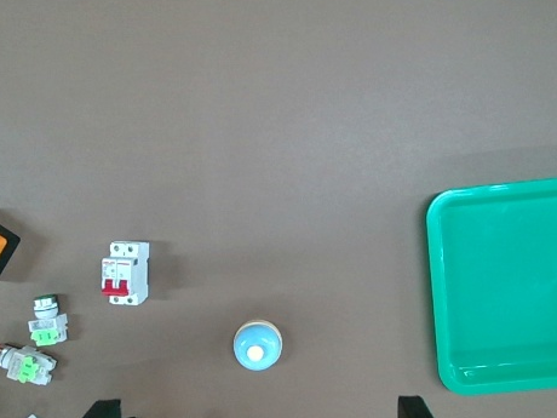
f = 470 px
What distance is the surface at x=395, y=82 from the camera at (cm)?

60.2 cm.

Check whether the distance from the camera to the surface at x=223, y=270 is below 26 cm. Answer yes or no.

no

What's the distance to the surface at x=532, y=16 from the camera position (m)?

Close to 0.589 m.

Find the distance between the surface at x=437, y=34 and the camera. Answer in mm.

597 mm, roughly.

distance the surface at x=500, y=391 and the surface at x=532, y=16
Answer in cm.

The distance is about 47.9 cm.

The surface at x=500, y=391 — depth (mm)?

The depth is 581 mm.

